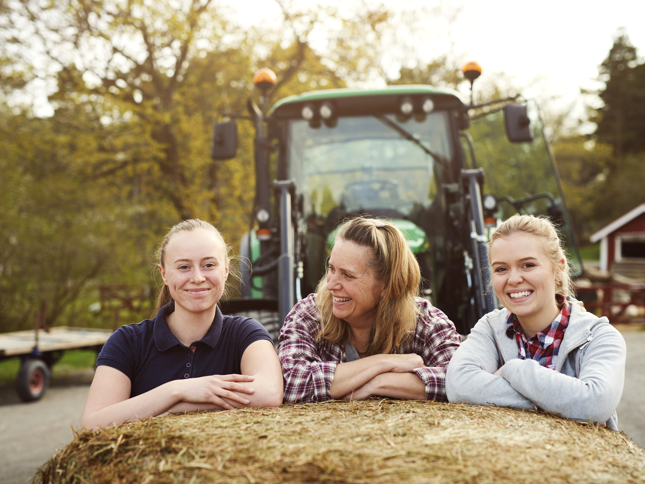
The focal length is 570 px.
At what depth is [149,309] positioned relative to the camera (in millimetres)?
11523

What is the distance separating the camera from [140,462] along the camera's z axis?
1.39 metres

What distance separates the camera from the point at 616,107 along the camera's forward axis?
4102 cm

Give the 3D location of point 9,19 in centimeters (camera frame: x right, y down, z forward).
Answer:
(-687, -489, 1225)

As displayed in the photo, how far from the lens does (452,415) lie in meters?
1.78

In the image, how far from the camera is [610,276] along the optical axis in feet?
64.3

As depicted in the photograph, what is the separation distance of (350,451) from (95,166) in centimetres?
1422

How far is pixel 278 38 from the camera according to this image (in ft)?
45.8

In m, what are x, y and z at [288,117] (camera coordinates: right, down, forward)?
(-0.31, -1.12, 5.06)

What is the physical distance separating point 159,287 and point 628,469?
2.50 m

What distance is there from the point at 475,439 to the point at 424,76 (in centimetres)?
2052

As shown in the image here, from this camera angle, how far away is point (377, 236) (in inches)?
93.7

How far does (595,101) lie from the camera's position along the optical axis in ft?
140

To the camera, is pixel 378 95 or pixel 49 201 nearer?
pixel 378 95

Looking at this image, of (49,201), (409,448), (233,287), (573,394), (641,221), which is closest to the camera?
(409,448)

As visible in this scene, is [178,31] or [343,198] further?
[178,31]

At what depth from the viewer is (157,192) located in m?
15.2

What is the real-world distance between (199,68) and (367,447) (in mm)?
13504

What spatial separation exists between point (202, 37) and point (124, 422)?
12570mm

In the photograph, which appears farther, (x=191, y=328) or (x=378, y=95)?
(x=378, y=95)

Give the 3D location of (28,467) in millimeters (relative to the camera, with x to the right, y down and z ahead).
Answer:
(-2471, 1889, 4693)

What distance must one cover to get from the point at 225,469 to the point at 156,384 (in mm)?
948

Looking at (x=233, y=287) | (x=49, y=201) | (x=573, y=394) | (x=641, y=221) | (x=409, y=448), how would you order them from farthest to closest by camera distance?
(x=641, y=221), (x=49, y=201), (x=233, y=287), (x=573, y=394), (x=409, y=448)
